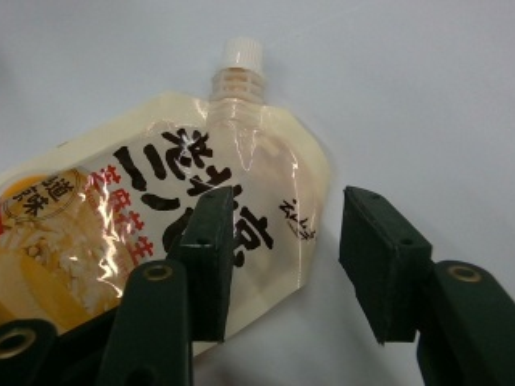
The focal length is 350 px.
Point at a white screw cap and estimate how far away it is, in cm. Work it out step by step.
Position in the image: (243, 47)
Endpoints: (226, 50), (262, 59)
Size in pixels = √((262 − 226)² + (59 − 50)²) = 37 px
Physical size ≈ 1.5 cm
Depth = focal length × physical size ÷ size in pixels = 350 × 1.5 ÷ 37 = 14.2 cm
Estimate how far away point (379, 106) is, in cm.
14.7
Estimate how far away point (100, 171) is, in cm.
12.0
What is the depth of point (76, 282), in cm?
10.2
